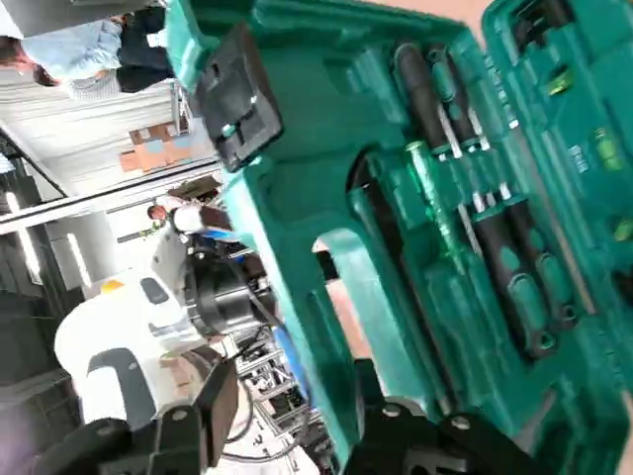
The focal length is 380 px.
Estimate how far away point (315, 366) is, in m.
0.147
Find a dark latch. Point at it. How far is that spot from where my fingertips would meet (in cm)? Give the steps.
Where the fingertips would meet: pixel (296, 373), depth ~ 15.6 cm
Dark latch: pixel (237, 93), depth ~ 14.3 cm
Forward = object depth - fingertip depth = 14.3 - 15.6 = -1.3 cm
Right of the fingertips ~ -2.1 cm
Down from the fingertips ~ -10.9 cm
Distance = sqrt(forward**2 + right**2 + down**2) = sqrt((-1.3)**2 + (-2.1)**2 + (-10.9)**2) = 11.2 cm
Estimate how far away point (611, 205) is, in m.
0.266
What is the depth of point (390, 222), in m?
0.194
